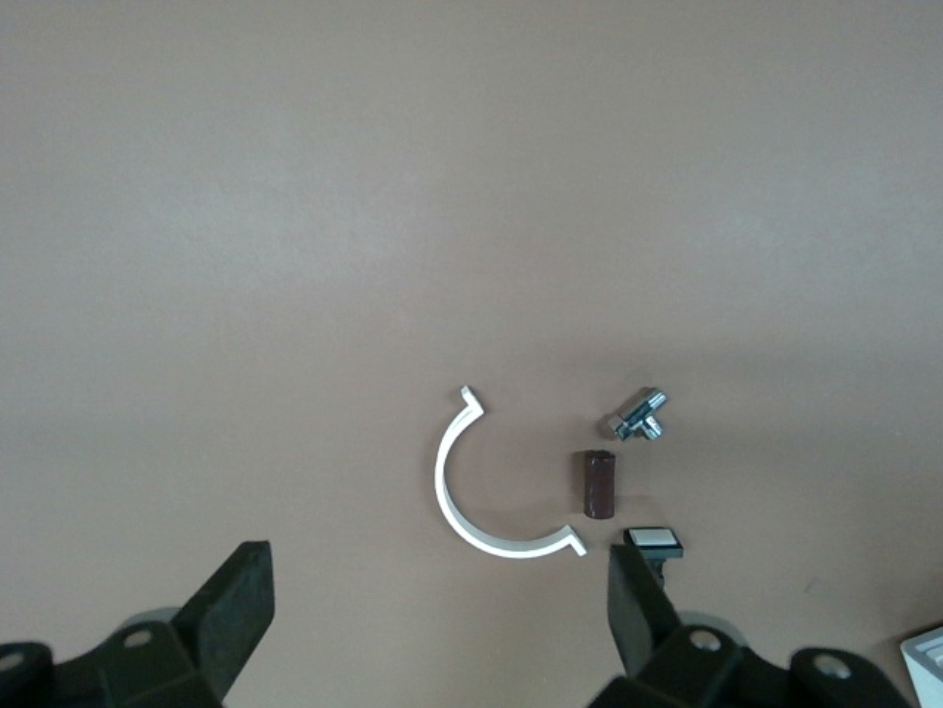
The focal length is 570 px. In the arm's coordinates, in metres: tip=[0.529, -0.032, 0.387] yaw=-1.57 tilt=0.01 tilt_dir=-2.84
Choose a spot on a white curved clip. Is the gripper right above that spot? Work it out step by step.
White curved clip: at (498, 546)
Where the gripper would land: (465, 385)
Offset right in the image ≈ 0.031 m
Offset up in the image ≈ -0.161 m
Image right, in the arm's axes = (cos(yaw), sin(yaw)) = (cos(-1.57), sin(-1.57)) = (0.001, -1.000)
Image up, in the arm's axes = (-sin(yaw), cos(yaw)) = (1.000, 0.001)
Move = offset right × image right + offset up × image up = 0.031 × (0.001, -1.000) + (-0.161) × (1.000, 0.001) = (-0.161, -0.031) m
New position = tip + move = (0.529, -0.032) + (-0.161, -0.031) = (0.368, -0.063) m
Length of the move = √((-0.161)² + (-0.031)²) = 0.164 m
Lined up (within 0.02 m)? 0.164 ≥ 0.02, so no
